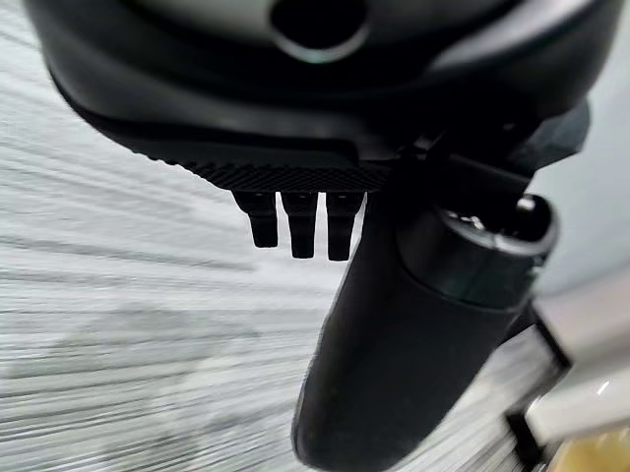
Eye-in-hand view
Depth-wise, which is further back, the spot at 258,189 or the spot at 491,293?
I'd go with the spot at 258,189.
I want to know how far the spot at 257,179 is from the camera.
It's about 3.2 inches away.
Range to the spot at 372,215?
Roughly 3.0 inches from the viewpoint.
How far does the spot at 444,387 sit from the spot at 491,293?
That's roughly 1.3 inches.
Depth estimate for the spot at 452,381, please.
Depth: 3.1 inches.
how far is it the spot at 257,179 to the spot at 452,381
Best guess: 2.9 inches.
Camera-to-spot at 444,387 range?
The depth is 3.2 inches.
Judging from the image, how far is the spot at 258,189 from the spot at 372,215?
They're about 1.4 inches apart.
